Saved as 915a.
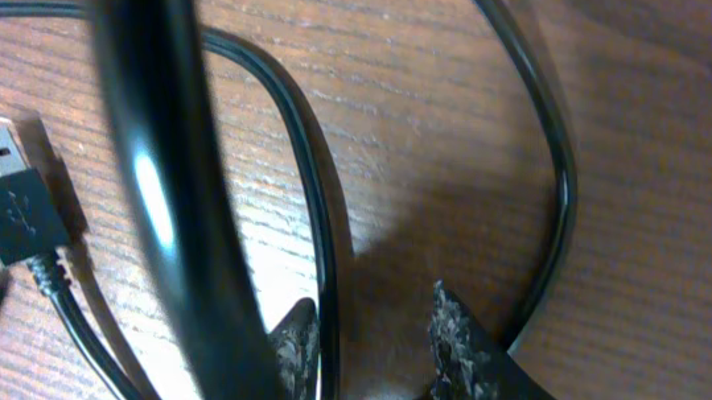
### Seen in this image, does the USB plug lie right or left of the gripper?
Left

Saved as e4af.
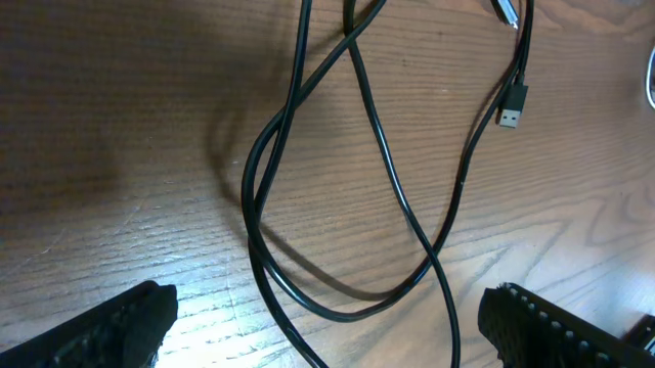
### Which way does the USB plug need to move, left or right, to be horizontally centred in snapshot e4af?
Left

